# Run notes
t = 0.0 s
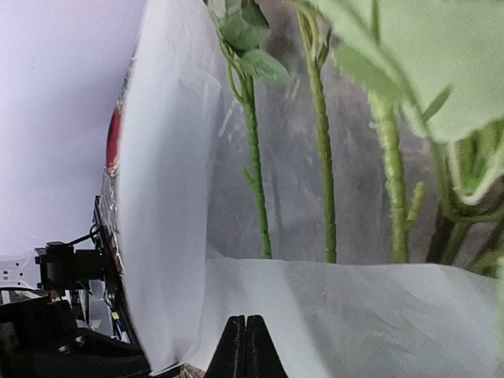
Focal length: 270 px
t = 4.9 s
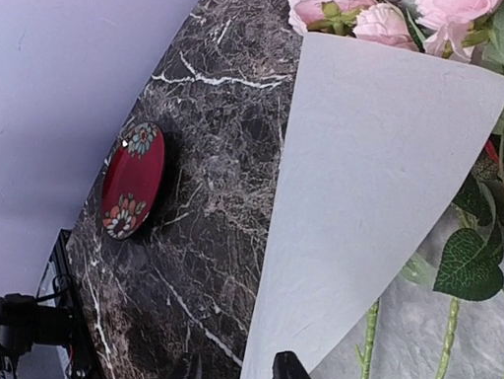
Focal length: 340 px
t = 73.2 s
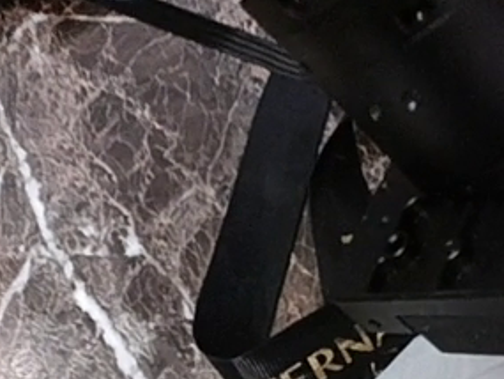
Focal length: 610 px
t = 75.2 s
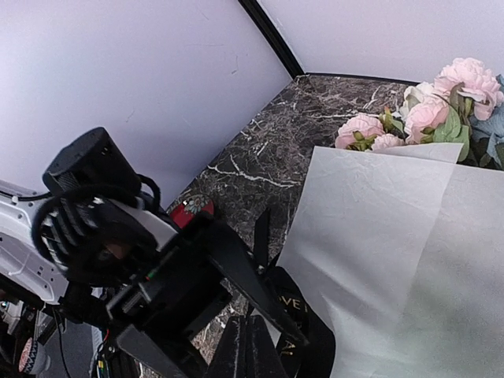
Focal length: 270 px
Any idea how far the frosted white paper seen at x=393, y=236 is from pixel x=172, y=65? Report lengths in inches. 23.4 inches
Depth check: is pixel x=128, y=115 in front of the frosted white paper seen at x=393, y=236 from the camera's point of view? no
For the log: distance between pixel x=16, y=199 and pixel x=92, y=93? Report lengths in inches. 14.9 inches
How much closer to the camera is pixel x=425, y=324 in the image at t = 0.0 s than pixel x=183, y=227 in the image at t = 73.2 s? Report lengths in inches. 4.9 inches
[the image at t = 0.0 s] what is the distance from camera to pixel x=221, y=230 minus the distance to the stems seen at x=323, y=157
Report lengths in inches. 2.5 inches
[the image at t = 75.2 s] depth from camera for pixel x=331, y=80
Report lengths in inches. 22.2 inches
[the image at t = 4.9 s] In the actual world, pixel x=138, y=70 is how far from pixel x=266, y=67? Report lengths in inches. 11.6 inches
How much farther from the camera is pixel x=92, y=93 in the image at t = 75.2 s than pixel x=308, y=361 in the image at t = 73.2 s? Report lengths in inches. 14.4 inches
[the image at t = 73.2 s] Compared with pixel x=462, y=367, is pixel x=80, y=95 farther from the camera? yes
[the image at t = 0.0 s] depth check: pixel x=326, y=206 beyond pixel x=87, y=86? no
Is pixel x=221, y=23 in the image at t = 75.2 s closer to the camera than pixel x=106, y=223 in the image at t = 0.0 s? no
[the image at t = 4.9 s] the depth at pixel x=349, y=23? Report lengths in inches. 8.2 inches
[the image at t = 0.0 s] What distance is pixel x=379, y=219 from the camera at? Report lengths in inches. 4.3 inches
